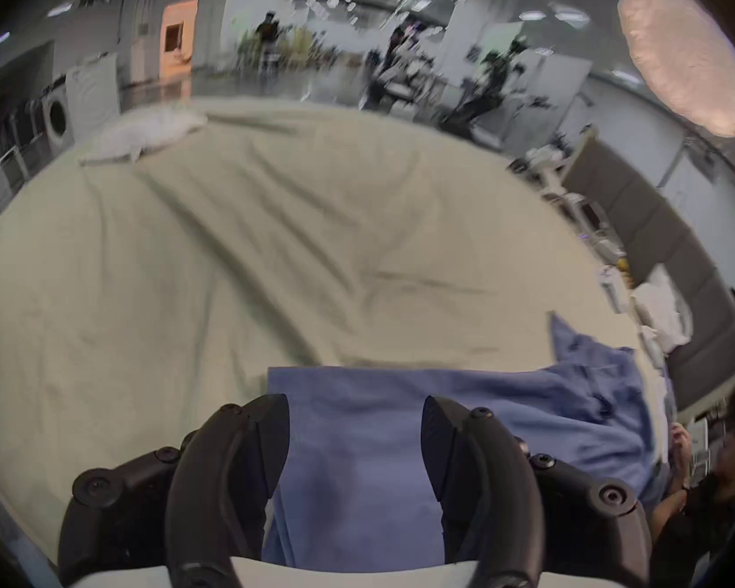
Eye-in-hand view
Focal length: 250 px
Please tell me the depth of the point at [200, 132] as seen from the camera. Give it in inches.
Depth: 13.2in.

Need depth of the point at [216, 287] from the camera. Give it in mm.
Close to 180mm.

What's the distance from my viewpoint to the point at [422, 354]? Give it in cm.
The depth is 19.9cm.

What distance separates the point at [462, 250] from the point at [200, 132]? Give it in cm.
Somewhere around 49.6cm.

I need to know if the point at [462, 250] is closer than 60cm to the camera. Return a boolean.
true

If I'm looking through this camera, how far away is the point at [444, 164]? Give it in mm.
Estimated at 500mm.

